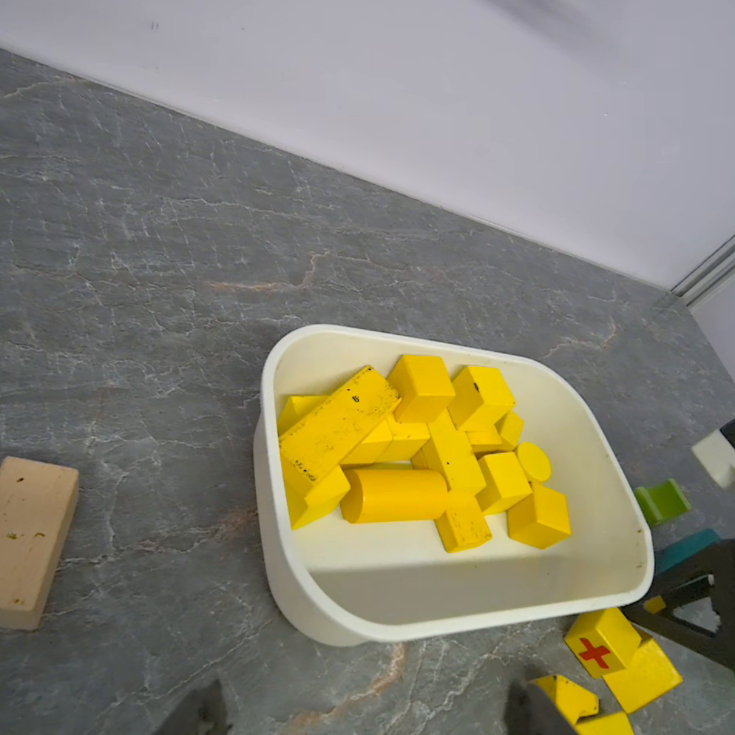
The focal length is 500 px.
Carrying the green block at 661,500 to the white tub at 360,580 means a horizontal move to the left in the frame.
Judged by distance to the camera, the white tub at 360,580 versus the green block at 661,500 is closer.
